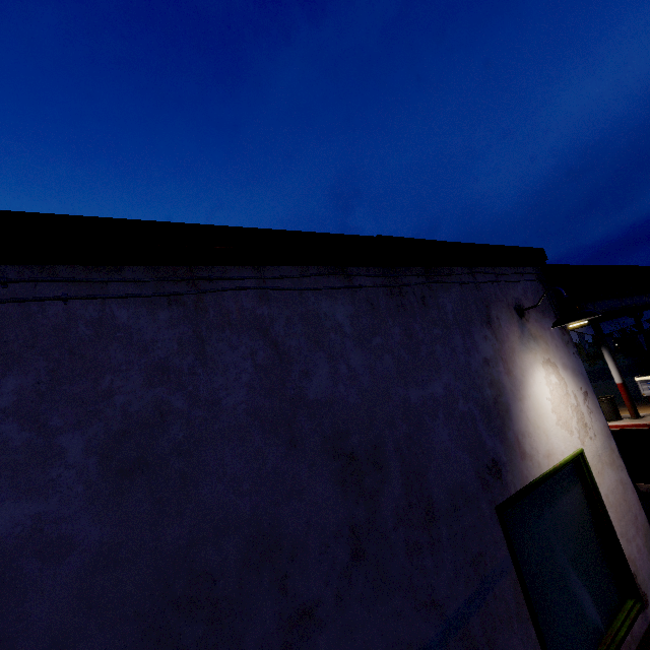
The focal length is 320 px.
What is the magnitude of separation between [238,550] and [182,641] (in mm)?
407

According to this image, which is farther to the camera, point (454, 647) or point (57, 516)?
point (454, 647)

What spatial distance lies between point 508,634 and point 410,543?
1.13 meters

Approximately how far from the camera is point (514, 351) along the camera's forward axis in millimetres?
3646

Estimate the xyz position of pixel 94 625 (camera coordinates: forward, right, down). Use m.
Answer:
(1.41, -1.00, 1.31)

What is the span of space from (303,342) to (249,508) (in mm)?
1079

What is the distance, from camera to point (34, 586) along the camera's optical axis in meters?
1.36

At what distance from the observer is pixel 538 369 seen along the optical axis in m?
3.78

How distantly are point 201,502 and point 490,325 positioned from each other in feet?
10.6

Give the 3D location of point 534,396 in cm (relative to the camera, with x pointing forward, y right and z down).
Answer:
(357, 231, 79)

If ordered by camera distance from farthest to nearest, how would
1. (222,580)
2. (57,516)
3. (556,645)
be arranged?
(556,645), (222,580), (57,516)

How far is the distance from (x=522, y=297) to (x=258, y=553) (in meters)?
4.02

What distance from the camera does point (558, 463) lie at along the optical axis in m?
3.39

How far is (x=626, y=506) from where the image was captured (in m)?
3.80

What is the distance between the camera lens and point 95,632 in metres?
1.41

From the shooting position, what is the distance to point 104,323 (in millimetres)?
1779

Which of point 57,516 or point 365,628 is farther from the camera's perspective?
point 365,628

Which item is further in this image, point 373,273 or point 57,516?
point 373,273

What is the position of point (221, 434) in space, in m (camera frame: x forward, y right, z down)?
(1.90, -0.60, 0.64)

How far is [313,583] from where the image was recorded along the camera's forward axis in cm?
189

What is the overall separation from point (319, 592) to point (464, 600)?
1.22 metres

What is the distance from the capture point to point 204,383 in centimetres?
194

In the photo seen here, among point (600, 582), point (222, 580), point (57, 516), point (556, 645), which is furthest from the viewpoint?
point (600, 582)
